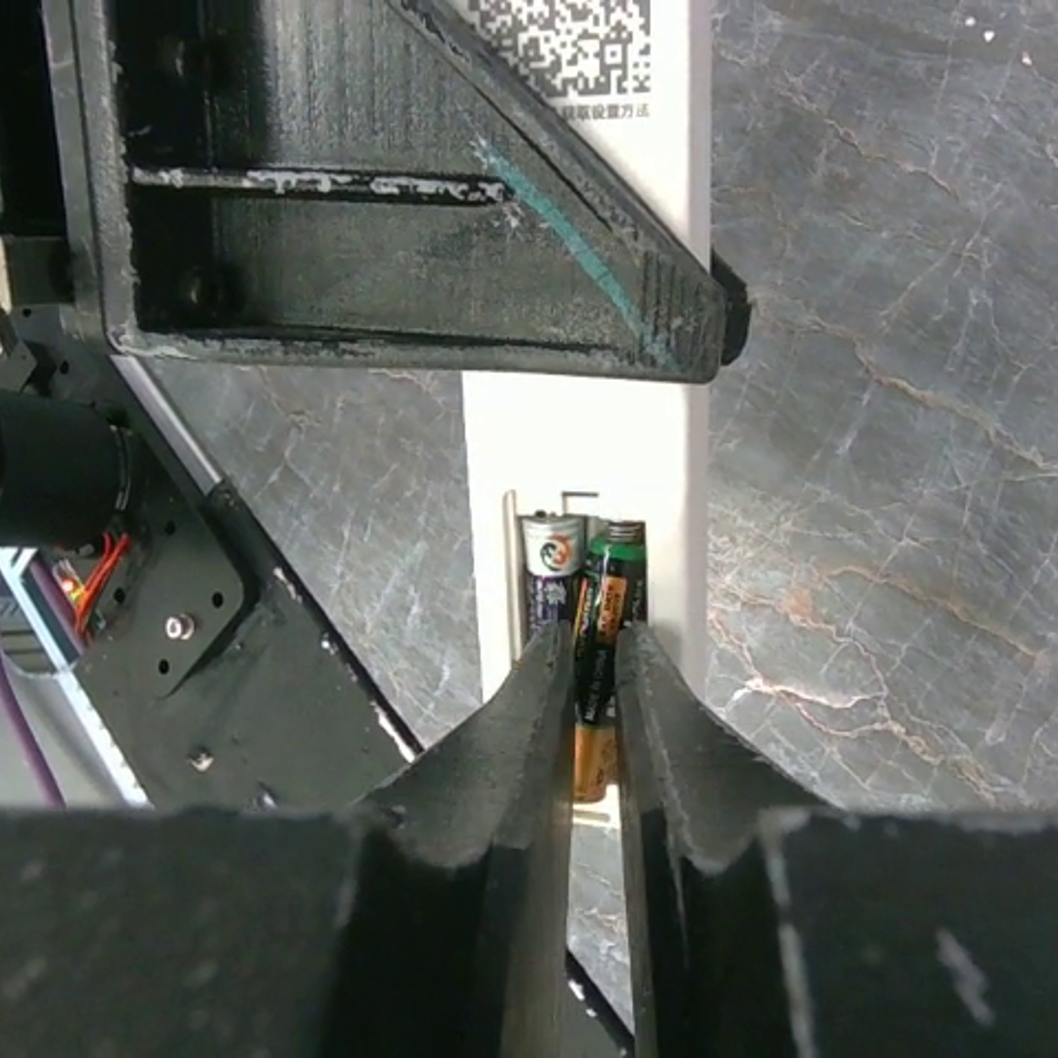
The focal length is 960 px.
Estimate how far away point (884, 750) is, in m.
0.276
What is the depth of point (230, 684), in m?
0.378
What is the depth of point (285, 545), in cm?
37.4
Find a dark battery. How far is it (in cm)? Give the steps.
Pixel: (613, 605)
Endpoints: (607, 788), (611, 523)
Span in pixels = sqrt((611 - 607)^2 + (788 - 523)^2) = 265 px
True span: about 4.4 cm
Depth = focal length * true span / span in pixels = 960 * 4.4 / 265 = 15.9 cm
